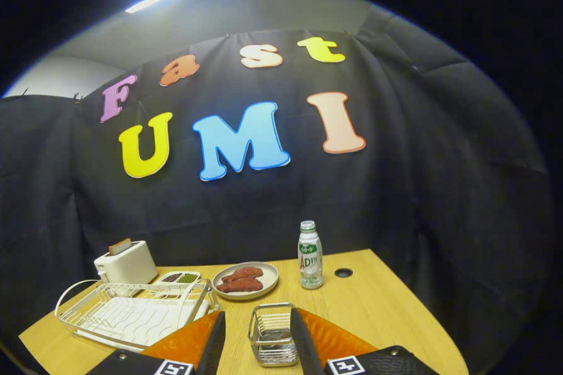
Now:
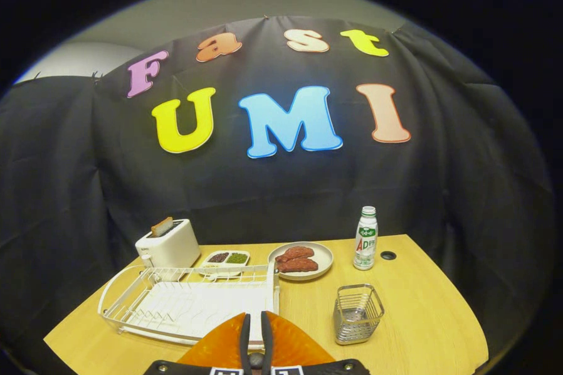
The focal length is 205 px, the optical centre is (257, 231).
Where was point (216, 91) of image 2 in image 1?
[173, 116]
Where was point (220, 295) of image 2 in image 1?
[164, 310]
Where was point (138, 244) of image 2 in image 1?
[96, 261]
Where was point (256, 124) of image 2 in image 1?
[207, 146]
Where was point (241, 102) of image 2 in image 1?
[194, 125]
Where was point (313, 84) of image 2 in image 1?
[263, 100]
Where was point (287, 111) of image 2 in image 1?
[236, 131]
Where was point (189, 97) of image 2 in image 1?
[150, 122]
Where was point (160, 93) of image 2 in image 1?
[127, 118]
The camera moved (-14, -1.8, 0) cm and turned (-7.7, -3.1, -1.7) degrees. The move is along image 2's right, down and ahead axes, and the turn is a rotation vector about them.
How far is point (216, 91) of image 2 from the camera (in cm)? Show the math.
Same point in image 1: (173, 116)
Lens distortion: too large to triangulate
Depth ≈ 63.6 cm
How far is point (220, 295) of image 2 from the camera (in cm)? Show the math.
Same point in image 1: (164, 310)
Lens distortion: too large to triangulate
Depth ≈ 51.4 cm
